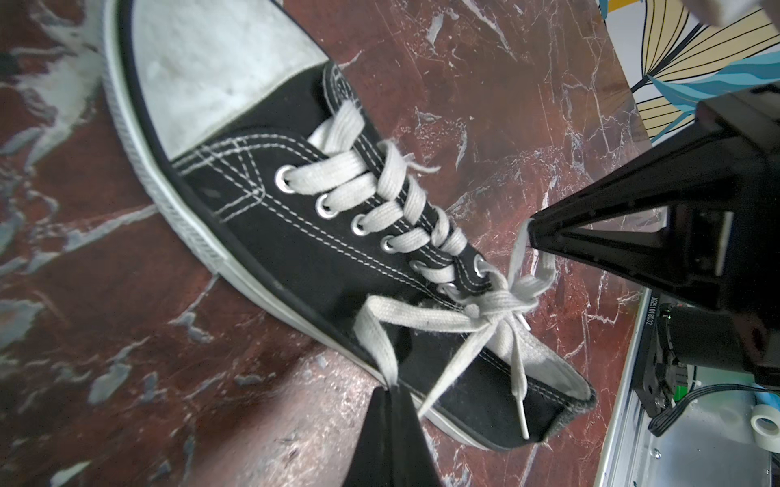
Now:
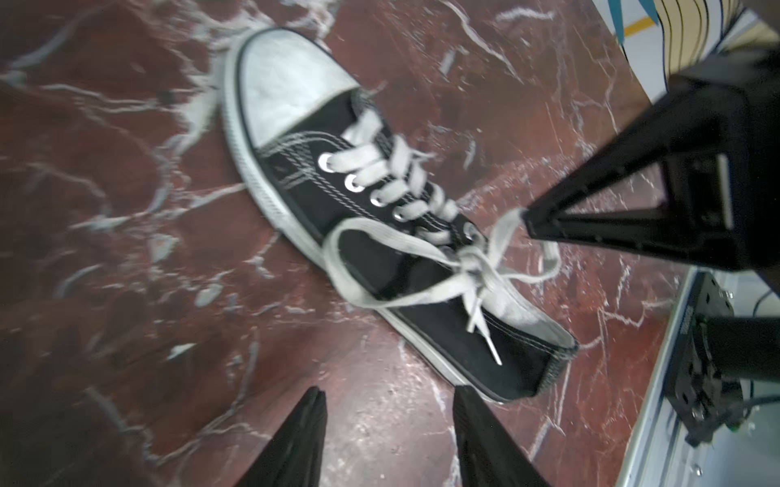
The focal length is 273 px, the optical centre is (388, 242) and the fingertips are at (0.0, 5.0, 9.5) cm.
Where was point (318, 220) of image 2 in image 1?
[273, 261]
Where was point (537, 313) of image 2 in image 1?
[544, 351]
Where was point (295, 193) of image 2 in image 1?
[238, 227]
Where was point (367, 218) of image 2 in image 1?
[346, 252]
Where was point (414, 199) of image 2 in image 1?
[410, 226]
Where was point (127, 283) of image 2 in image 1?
out of view
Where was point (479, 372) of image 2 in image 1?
[482, 426]
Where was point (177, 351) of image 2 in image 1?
[59, 480]
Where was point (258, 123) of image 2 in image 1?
[167, 120]
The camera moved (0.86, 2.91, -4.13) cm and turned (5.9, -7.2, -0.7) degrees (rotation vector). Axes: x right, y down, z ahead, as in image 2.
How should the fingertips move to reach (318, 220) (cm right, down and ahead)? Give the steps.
Match in image 1: (273, 261)
Lens distortion: small
Corrected for the turn = (273, 261) rotated by (-5.9, 7.2, 0.7) degrees = (310, 287)
Parallax in y = 287 − 220 = 67 px
Pixels from centre = 287 − 242 = 45 px
Depth = (focal length × move down − pixels from centre × move ahead) / parallax = (273 × 2.91 − 45 × (-4.13)) / 67 = (794.43 − (-185.85)) / 67 = 980.28 / 67 = 14.6 cm
Right of the camera = (x − centre x) × depth / focal length = (318 − 388) × 14.6 / 273 = -3.7 cm
Down from the camera = (y − centre y) × depth / focal length = (220 − 242) × 14.6 / 273 = -1.2 cm
From the fingertips = (right, down, depth) − fingertips = (-3.7, -1.2, 14.6) − (0.0, 5.0, 9.5) = (-3.7, -6.2, 5.1) cm
Between the fingers? no
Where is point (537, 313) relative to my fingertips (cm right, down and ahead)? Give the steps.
Match in image 1: (544, 351)
Lens distortion: small
Corrected for the turn = (544, 351) rotated by (-5.9, 7.2, 0.7) degrees = (602, 399)
Parallax in y = 399 − 313 = 86 px
Pixels from centre = 399 − 242 = 157 px
Depth = (focal length × move down − pixels from centre × move ahead) / parallax = (273 × 2.91 − 157 × (-4.13)) / 86 = (794.43 − (-648.41)) / 86 = 1442.84 / 86 = 16.8 cm
Right of the camera ≈ 9.2 cm
Down from the camera ≈ 4.1 cm
From the fingertips = (right, down, depth) − fingertips = (9.2, 4.1, 16.8) − (0.0, 5.0, 9.5) = (9.2, -0.9, 7.3) cm
Between the fingers? no
